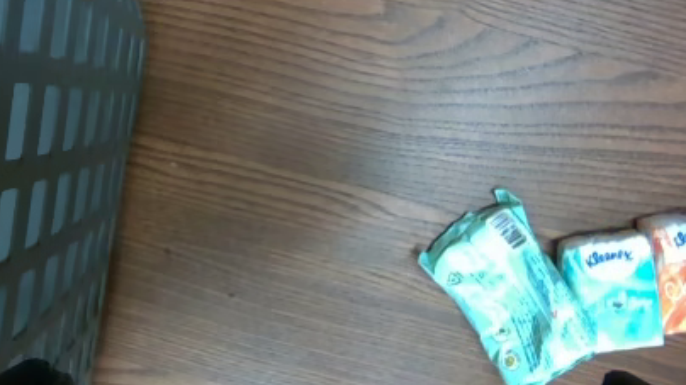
**Question:** Pixel (562, 44) and pixel (94, 99): which one is nearer to the camera? Tell me briefly.
**Answer:** The closer one is pixel (94, 99).

**Question:** Please report the distance between the lens and pixel (525, 217). Tell me briefly.
**Answer:** 14.1 inches, roughly.

**Question:** Would you say pixel (595, 294) or pixel (7, 150) is farther from the camera? Tell me briefly.
**Answer:** Pixel (595, 294).

**Question:** Measure pixel (562, 44) to pixel (7, 150), straight line. Tell me briefly.
**Answer:** The distance is about 12.9 inches.

